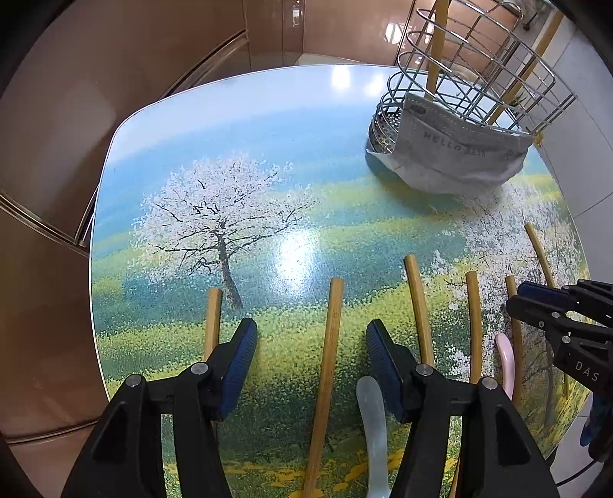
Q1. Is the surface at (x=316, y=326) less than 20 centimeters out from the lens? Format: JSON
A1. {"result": true}

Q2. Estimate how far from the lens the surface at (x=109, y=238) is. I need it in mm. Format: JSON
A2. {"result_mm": 138}

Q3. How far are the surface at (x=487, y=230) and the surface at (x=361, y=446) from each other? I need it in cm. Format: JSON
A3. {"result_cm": 19.4}

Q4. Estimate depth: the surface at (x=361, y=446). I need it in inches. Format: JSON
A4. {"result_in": 4.4}

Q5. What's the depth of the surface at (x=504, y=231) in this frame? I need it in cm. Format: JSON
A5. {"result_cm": 16.3}

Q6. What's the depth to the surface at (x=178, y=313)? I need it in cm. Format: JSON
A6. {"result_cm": 12.9}

